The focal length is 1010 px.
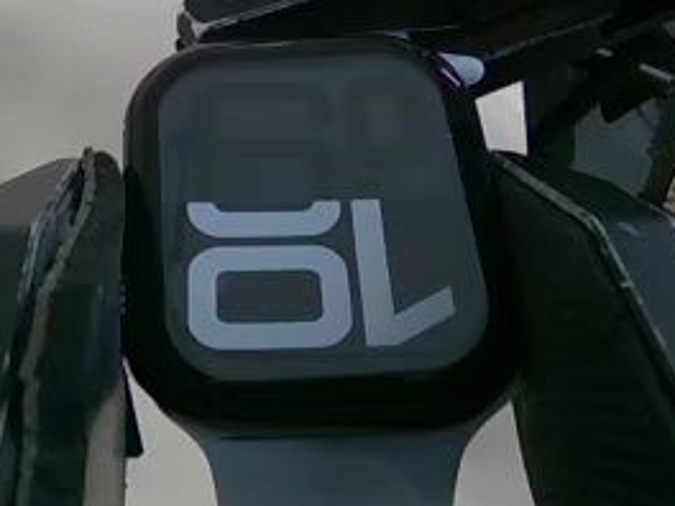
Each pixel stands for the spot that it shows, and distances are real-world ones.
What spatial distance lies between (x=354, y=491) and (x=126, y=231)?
0.03 m

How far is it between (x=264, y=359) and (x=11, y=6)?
0.15 metres

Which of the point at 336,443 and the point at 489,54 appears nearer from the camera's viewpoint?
the point at 336,443

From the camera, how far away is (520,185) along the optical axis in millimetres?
94

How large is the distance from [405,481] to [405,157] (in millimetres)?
29

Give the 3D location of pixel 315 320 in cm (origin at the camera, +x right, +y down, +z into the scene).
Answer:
(-0.2, 0.6, 8.6)

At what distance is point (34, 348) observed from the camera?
0.07 m

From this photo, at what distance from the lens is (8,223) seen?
78mm

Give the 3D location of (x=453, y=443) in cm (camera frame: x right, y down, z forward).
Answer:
(0.9, 1.6, 8.9)

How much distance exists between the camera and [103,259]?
8.2 cm

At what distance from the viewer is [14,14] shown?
0.20 meters

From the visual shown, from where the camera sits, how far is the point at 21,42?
7.95 inches

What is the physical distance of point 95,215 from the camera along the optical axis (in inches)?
3.44

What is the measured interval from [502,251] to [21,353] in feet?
0.15

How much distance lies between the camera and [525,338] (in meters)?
0.09

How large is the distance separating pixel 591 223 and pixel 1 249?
4.5cm

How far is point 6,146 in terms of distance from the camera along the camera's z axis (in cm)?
18.9

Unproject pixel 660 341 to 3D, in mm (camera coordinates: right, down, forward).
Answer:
(20, 5, 68)
